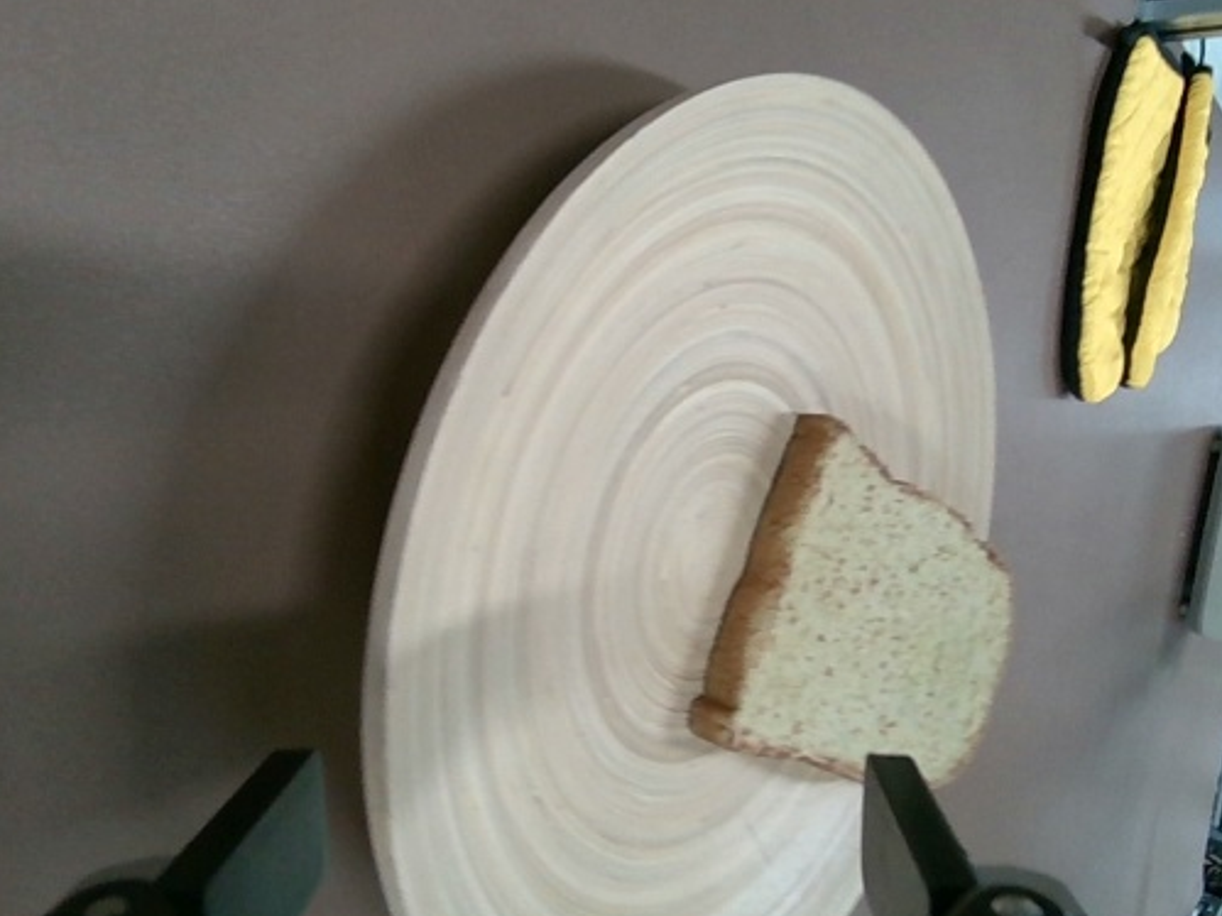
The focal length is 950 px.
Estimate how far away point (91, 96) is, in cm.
17.1
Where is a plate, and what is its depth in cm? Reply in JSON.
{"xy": [755, 260], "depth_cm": 29.5}
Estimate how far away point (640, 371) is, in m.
0.268
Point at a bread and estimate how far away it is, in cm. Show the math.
Pixel: (870, 613)
Edge pixels: (820, 764), (916, 492)
Apparent span = √((916 − 820)² + (764 − 492)²) = 288 px
True span ≈ 10.7 cm
Distance from the camera = focal length × true span / apparent span = 950 × 10.7 / 288 = 35.3 cm
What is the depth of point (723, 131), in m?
0.247
